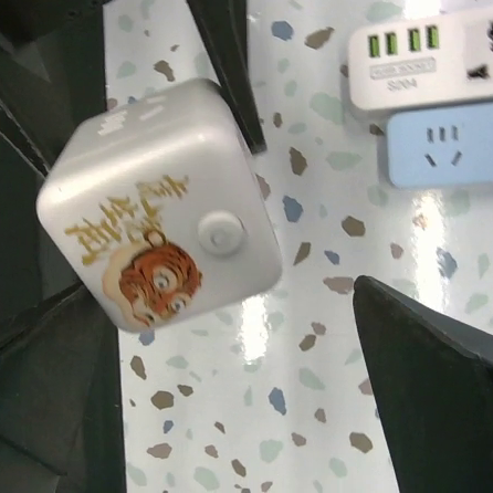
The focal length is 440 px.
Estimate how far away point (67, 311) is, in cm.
11.7
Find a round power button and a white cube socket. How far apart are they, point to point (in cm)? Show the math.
Round power button: at (220, 230), depth ≈ 11.6 cm
White cube socket: at (151, 208), depth ≈ 11.2 cm
Gap across the image ≈ 1.8 cm
Depth gap = 11.6 − 11.2 = 0.4 cm
Straight-line distance = √(gap across the image² + depth gap²) = √(1.8² + 0.4²) = 1.8 cm
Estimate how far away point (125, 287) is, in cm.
12.6
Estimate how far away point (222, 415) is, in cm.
31.8
